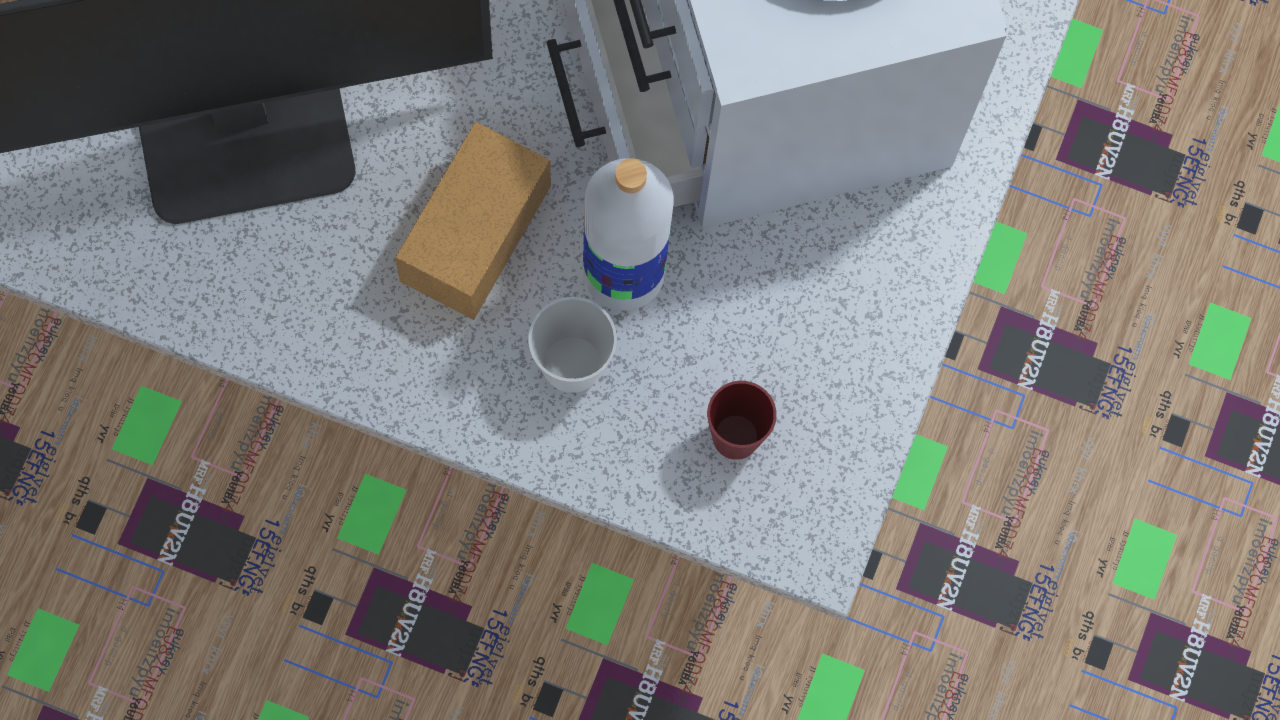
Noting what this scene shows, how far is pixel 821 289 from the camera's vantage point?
2.854 meters

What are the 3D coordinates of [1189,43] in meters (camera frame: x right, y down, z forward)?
(0.798, -0.460, 3.866)

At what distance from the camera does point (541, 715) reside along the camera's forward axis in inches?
140.69

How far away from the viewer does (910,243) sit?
287.1cm

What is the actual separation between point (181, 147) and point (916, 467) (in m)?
1.255

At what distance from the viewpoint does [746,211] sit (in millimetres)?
2852

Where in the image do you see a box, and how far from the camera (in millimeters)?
(474,220), 2774 millimeters

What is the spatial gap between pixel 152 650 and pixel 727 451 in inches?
45.44

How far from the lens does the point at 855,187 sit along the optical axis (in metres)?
2.875

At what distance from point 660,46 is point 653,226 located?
0.762ft

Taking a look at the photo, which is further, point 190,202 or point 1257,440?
point 1257,440

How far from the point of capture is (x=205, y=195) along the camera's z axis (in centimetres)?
285.2

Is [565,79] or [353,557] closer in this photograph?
[565,79]

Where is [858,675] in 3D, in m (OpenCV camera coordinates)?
(0.296, 0.427, 3.600)

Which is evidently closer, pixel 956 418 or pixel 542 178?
pixel 542 178

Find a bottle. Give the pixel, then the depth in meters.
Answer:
(626, 233), 2.609 meters

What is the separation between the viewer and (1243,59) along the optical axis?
12.668 feet

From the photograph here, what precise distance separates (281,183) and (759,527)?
632 millimetres

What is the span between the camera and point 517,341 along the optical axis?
2829 mm
